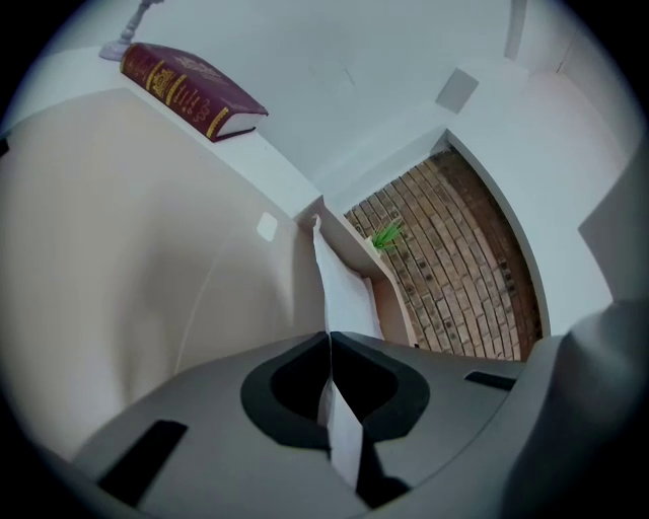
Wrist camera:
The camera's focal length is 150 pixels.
Verify: pixel 266,280 has smaller depth from the camera than pixel 346,195. Return JSON.
Answer:
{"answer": true}
Verify: pixel 390,251 has smaller depth from the camera than pixel 333,123. Return JSON.
Answer:
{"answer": false}
Verify: pixel 297,159 has smaller depth from the camera than pixel 369,175. Return JSON.
Answer:
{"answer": true}
Distance of pixel 380,150 from the lens in inches? Return JSON.
Answer:
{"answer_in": 24.9}
